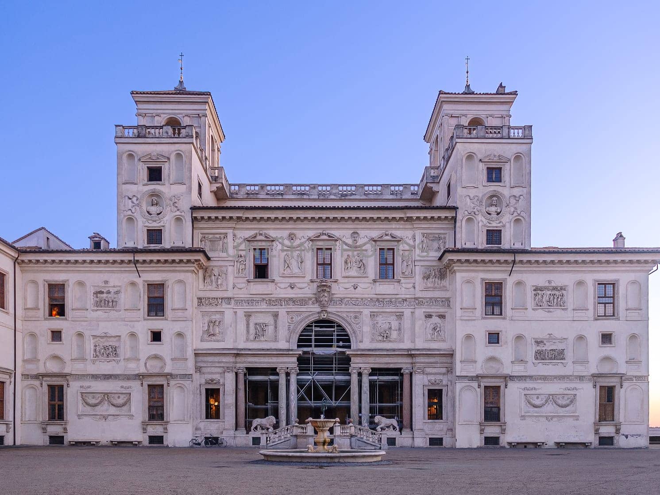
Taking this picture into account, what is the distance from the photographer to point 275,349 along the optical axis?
4201cm

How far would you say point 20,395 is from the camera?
40467 mm

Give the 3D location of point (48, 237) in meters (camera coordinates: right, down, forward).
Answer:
(-19.42, -0.72, 51.11)

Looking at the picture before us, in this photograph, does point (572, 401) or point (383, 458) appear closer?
point (383, 458)

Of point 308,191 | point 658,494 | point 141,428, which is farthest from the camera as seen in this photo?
point 308,191

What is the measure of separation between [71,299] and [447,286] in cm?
2125

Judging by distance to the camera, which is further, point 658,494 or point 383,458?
point 383,458

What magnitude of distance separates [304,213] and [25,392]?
18340mm

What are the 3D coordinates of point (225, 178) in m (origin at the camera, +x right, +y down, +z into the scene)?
(-7.20, -4.72, 50.90)

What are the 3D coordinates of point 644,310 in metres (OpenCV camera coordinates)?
(17.53, 3.51, 41.44)

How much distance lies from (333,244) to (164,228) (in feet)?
31.9

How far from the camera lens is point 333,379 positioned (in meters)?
42.5

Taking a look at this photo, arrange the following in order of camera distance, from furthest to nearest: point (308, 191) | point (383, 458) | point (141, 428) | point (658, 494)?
point (308, 191) → point (141, 428) → point (383, 458) → point (658, 494)

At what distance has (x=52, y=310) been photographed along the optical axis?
137 feet

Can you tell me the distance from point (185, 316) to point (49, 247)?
15.6m

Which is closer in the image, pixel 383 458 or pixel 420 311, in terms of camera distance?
pixel 383 458

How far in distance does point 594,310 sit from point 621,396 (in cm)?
490

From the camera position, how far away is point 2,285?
39.3m

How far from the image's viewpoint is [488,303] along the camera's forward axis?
4177 cm

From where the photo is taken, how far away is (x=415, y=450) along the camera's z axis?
37.4 meters

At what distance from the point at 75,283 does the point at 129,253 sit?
3.63 m

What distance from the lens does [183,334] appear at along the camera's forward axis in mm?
41360

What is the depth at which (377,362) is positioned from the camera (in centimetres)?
4214
